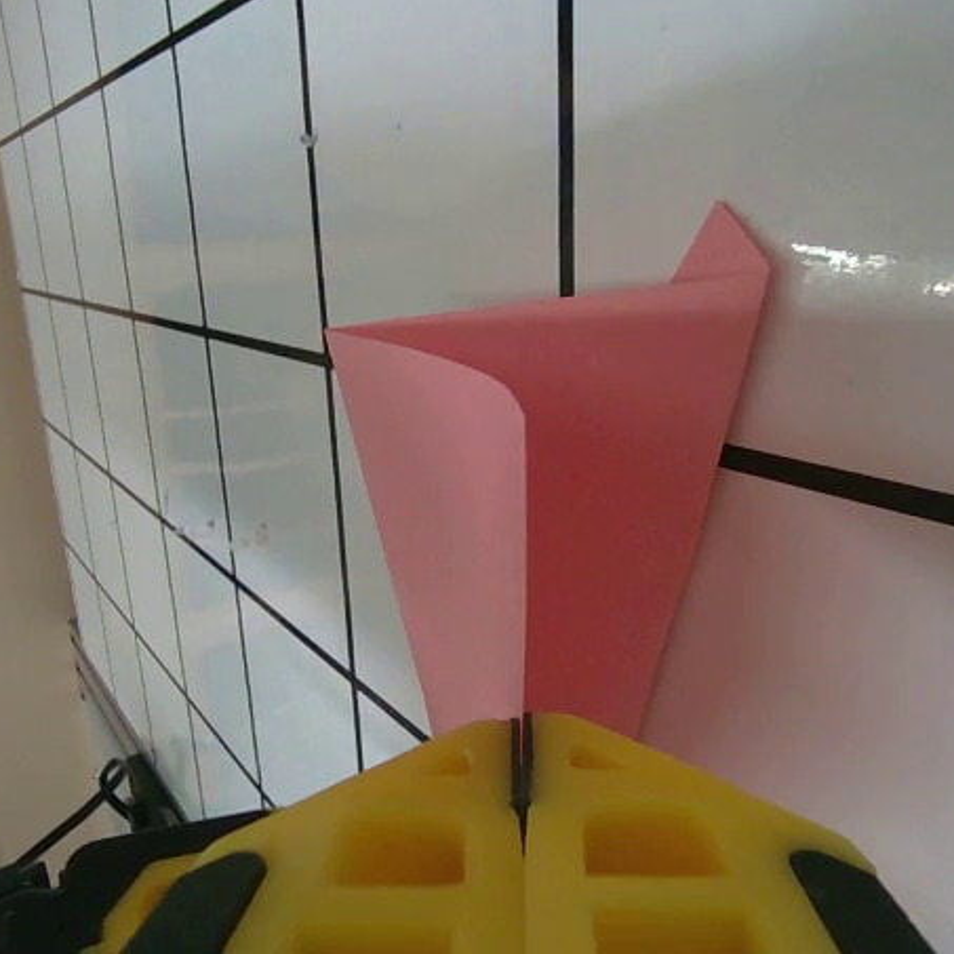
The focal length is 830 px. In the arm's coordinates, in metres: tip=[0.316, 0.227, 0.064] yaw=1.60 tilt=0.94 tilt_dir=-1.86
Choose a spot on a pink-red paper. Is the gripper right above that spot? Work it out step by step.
Pink-red paper: at (540, 439)
Where the gripper would land: (802, 636)
Offset right in the picture ~ -0.026 m
Offset up in the picture ~ 0.031 m
Picture right, in the arm's axes = (cos(yaw), sin(yaw)) = (cos(1.60), sin(1.60)) = (-0.029, 1.000)
Picture up, in the arm's axes = (-sin(yaw), cos(yaw)) = (-1.000, -0.029)
Move = offset right * picture right + offset up * picture up = -0.026 * (-0.029, 1.000) + 0.031 * (-1.000, -0.029) = (-0.030, -0.027) m
Target = tip + move = (0.316, 0.227) + (-0.030, -0.027) = (0.286, 0.200) m
Distance to move = sqrt((-0.030)**2 + (-0.027)**2) = 0.040 m
Lined up (within 0.02 m)? 0.040 >= 0.02, so no
